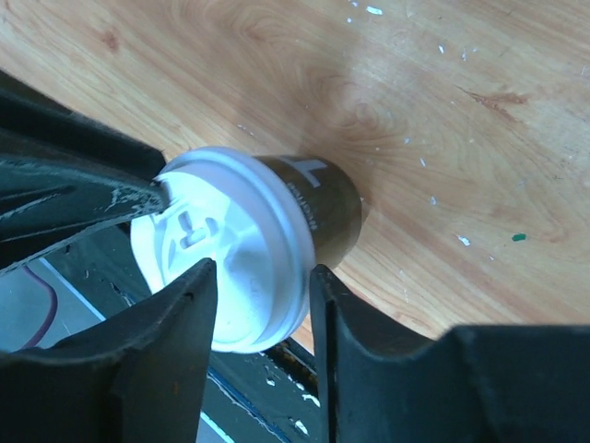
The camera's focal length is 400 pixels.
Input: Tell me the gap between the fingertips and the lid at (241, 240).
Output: The lid at (241, 240) is 0.014 meters away.
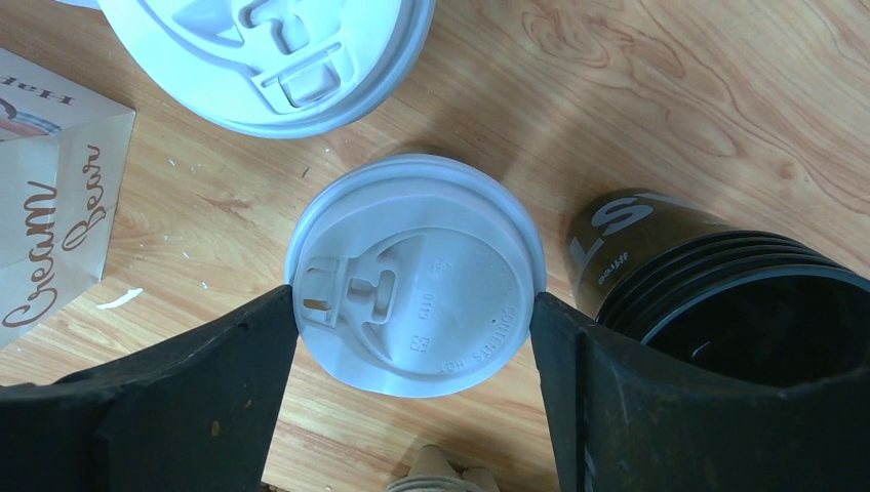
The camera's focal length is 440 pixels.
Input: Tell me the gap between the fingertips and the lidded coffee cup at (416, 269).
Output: The lidded coffee cup at (416, 269) is 0.017 meters away.
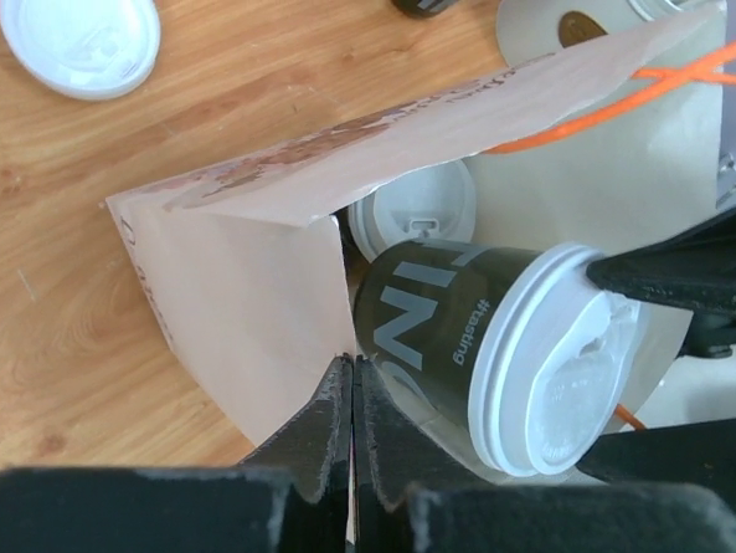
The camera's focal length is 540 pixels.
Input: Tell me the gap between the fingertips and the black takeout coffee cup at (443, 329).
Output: The black takeout coffee cup at (443, 329) is 0.054 meters away.
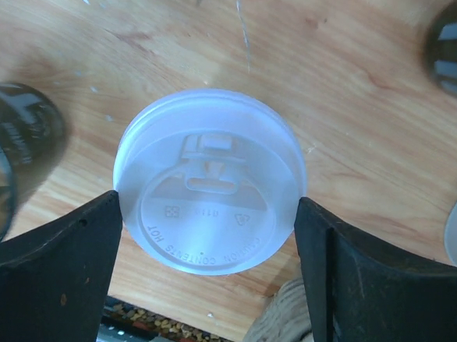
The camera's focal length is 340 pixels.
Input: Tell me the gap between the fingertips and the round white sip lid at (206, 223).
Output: The round white sip lid at (206, 223) is 0.013 meters away.
